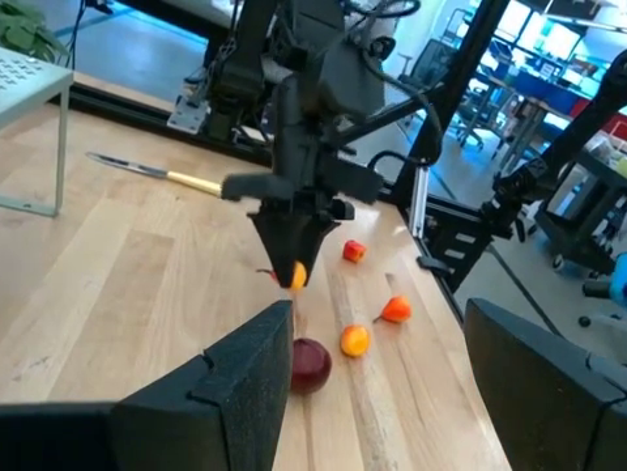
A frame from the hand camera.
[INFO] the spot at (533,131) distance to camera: 410.2 centimeters.
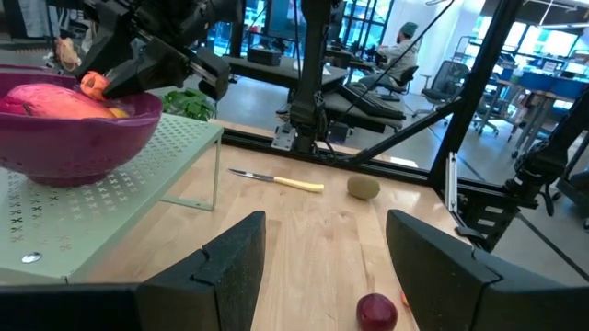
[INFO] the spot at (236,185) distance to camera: 61.4 centimeters.
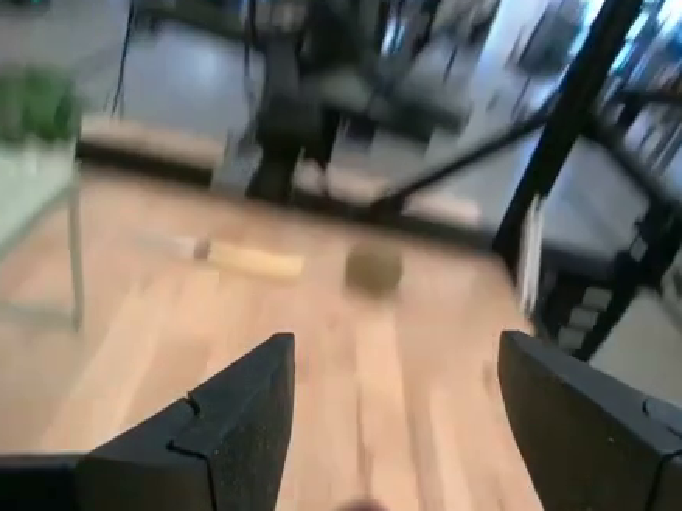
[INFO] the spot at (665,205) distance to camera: 74.7 centimeters.
